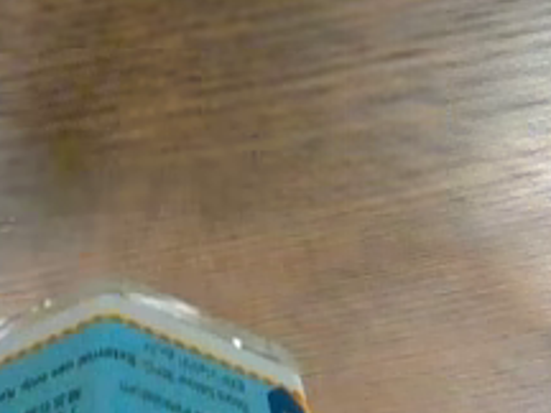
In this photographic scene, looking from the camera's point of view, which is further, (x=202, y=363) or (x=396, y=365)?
(x=396, y=365)

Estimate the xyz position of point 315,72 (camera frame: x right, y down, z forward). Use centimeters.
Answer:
(0.5, -1.7, 10.7)

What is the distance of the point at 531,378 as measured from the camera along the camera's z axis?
0.468 ft

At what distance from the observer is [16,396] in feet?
0.237

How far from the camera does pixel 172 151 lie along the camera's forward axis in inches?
4.33

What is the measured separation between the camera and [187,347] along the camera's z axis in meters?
0.079

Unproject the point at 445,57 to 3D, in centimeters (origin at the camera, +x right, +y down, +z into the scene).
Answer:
(2.1, -1.9, 11.0)

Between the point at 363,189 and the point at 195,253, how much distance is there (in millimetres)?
25

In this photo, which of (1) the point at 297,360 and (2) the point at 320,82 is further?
(1) the point at 297,360

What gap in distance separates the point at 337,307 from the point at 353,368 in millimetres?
13

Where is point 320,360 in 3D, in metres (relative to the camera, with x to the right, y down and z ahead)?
(0.006, 0.024, 0.134)

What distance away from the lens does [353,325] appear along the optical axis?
131 mm

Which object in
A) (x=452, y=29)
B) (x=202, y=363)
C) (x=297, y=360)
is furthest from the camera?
(x=297, y=360)

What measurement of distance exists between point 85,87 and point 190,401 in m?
0.047

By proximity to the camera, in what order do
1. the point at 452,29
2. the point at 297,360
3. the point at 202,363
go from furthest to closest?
the point at 297,360 > the point at 452,29 > the point at 202,363

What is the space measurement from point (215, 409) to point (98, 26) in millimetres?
50

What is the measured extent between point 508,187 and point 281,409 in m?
0.056

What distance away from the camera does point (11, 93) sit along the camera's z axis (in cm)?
10.1

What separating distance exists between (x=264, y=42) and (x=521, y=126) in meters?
0.037

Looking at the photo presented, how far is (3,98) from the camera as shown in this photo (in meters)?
0.102

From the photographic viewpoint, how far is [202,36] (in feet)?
0.336

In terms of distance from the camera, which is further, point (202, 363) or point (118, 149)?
point (118, 149)

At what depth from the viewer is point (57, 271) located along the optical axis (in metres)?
0.117
